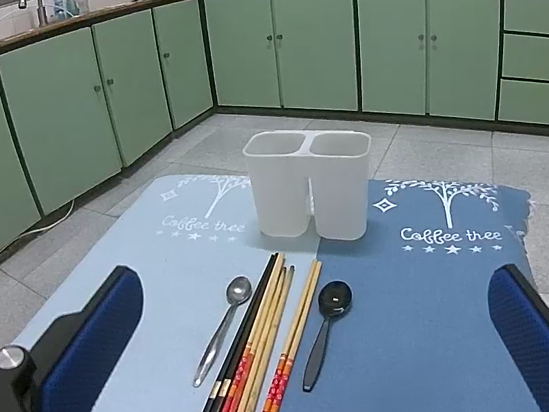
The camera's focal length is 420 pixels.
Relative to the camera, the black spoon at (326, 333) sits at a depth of 0.388 meters.
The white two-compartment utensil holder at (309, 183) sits 0.518 meters from the camera.
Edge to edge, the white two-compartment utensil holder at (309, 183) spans 0.145 meters.
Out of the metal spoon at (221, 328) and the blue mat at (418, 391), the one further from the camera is the metal spoon.
